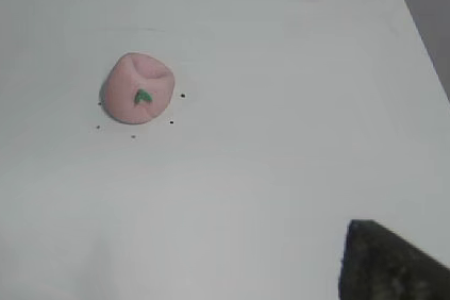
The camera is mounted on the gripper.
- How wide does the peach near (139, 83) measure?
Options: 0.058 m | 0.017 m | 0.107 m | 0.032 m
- 0.058 m
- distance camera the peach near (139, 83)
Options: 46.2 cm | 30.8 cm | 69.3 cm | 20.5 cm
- 46.2 cm
